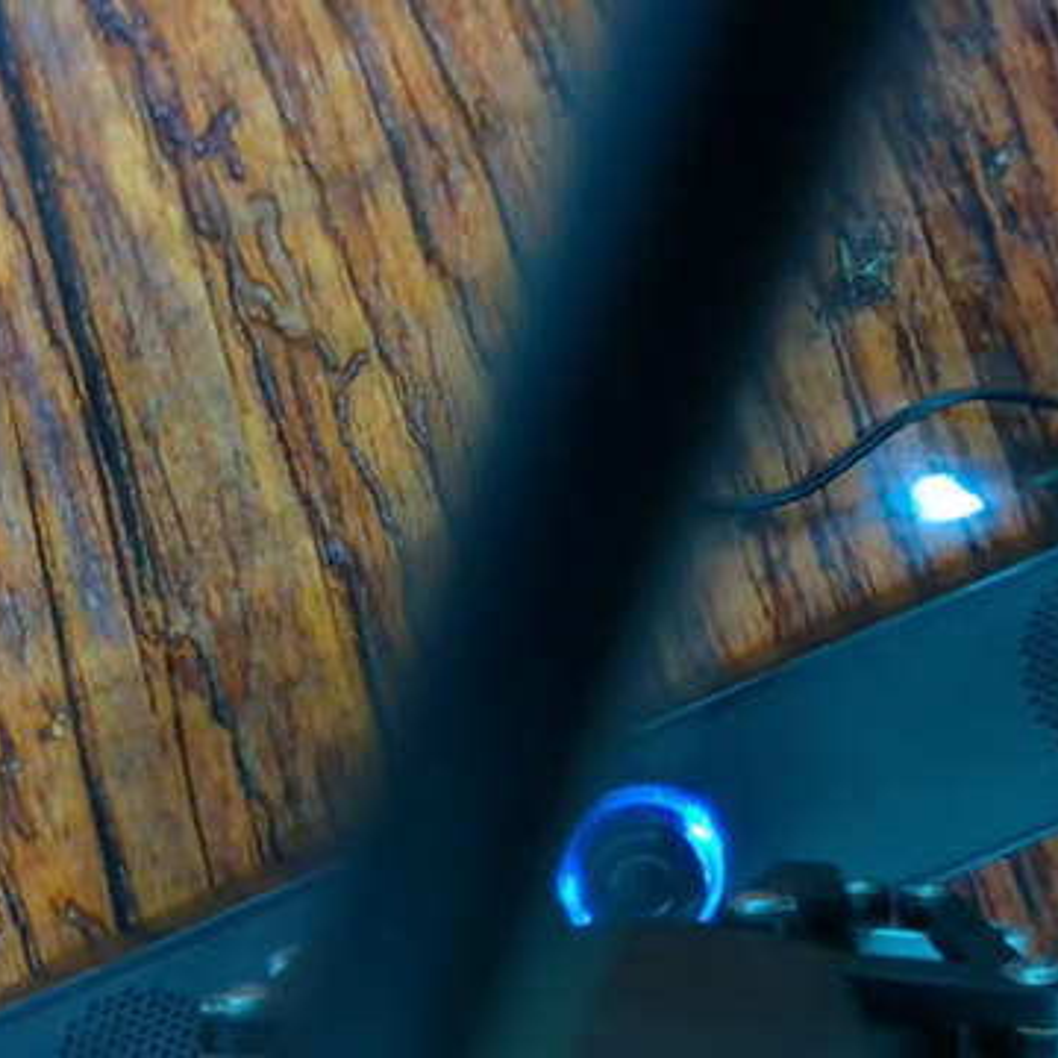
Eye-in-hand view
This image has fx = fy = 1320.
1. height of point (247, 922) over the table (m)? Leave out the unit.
0.040
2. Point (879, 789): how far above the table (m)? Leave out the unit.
0.052
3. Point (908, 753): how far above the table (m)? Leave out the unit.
0.053
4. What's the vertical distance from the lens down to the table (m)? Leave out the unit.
0.346
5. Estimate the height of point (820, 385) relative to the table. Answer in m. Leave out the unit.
0.000
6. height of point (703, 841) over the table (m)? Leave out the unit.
0.058
